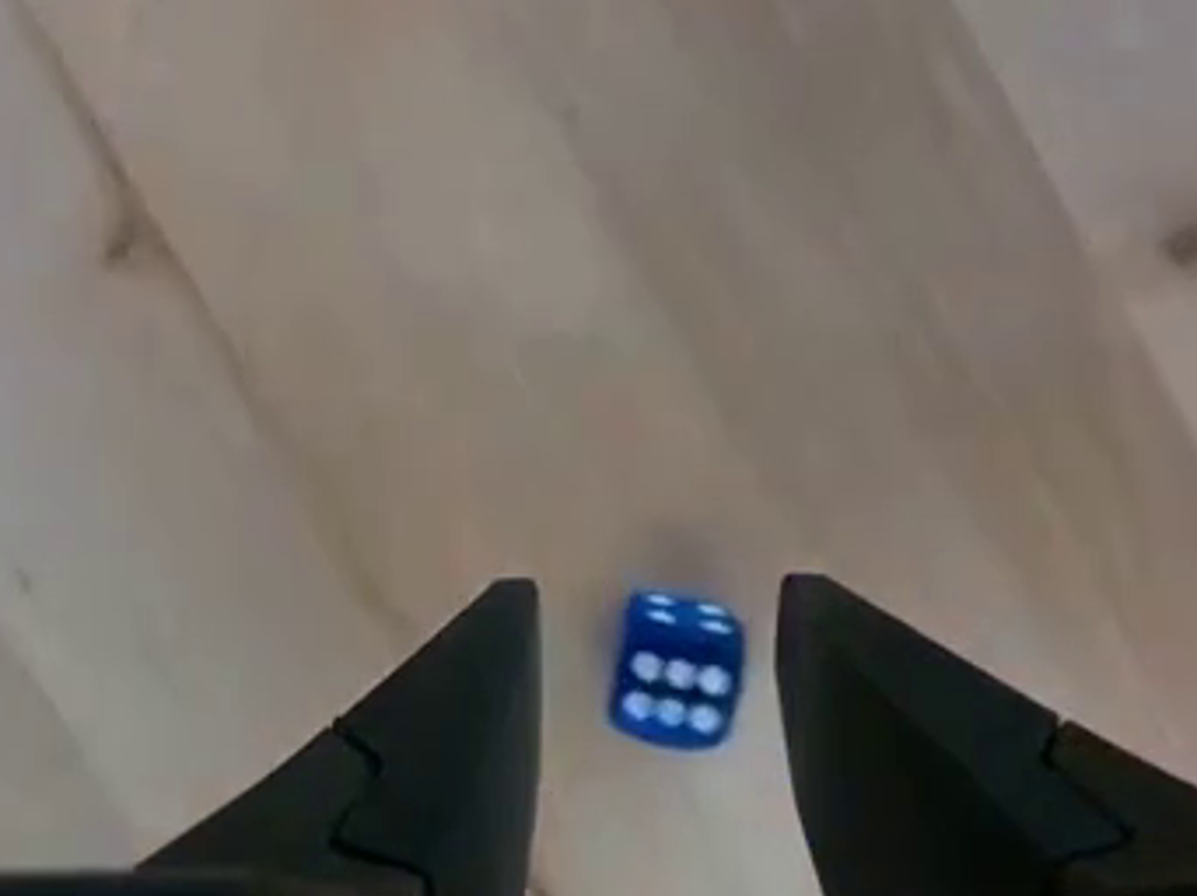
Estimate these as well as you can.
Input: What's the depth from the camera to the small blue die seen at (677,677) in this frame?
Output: 12.3 cm.
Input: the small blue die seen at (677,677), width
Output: 1.4 cm.
